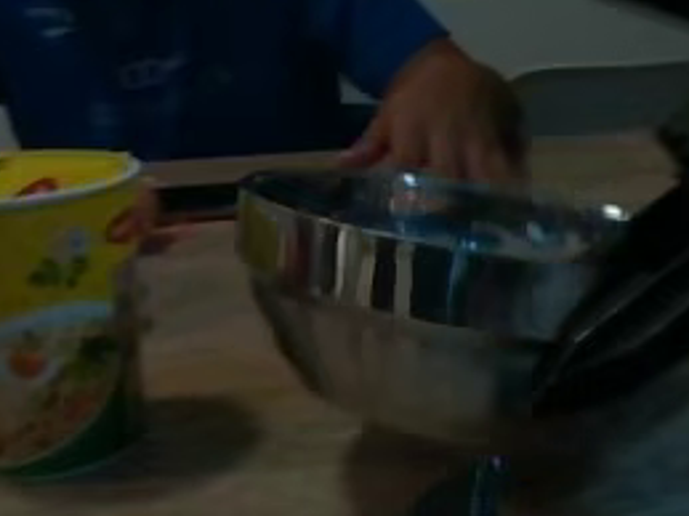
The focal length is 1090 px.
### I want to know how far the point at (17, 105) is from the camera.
Maybe 39.1 inches.

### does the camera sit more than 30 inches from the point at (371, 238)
no

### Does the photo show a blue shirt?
yes

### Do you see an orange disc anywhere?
no

